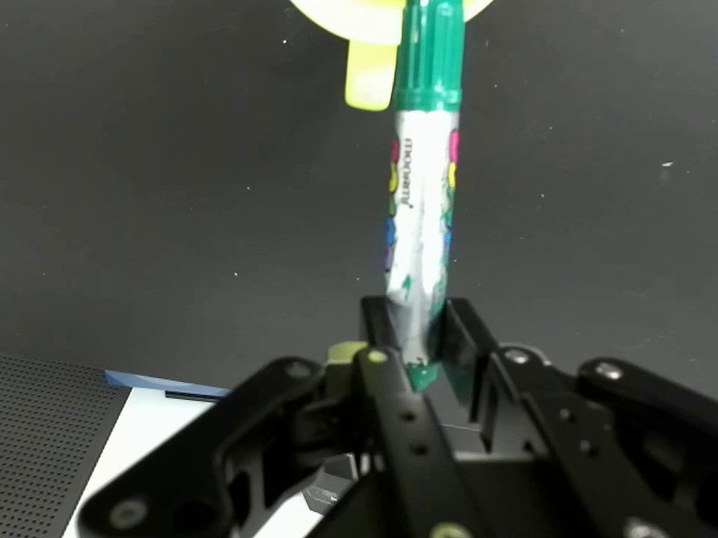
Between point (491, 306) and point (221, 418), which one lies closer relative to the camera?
point (221, 418)

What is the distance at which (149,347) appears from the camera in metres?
0.423

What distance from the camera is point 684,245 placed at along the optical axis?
1.103 feet

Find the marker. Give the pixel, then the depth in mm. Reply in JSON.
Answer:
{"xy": [425, 202], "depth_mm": 155}

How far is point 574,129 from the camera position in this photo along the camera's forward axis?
295 mm

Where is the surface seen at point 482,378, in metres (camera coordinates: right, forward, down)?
(0.030, 0.137, 0.027)

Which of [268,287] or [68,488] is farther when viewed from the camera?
[68,488]

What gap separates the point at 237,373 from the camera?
0.435 metres

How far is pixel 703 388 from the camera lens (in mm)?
410

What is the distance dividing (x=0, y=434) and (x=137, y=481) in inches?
34.91

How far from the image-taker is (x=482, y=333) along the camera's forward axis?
0.475 feet

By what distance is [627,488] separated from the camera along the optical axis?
0.081 metres

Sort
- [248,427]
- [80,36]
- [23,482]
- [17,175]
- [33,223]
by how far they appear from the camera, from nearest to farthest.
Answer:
[248,427]
[80,36]
[17,175]
[33,223]
[23,482]

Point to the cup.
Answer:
[354,22]

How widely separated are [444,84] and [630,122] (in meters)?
0.183

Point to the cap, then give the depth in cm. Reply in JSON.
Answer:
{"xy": [431, 60], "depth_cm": 14.8}

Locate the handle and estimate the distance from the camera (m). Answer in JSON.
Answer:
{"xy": [370, 78], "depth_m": 0.209}

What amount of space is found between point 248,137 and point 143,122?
61 mm

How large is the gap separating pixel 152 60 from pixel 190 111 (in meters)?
0.032

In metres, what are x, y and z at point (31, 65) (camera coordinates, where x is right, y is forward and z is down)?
(-0.178, 0.287, -0.111)

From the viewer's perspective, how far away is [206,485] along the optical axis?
86 mm
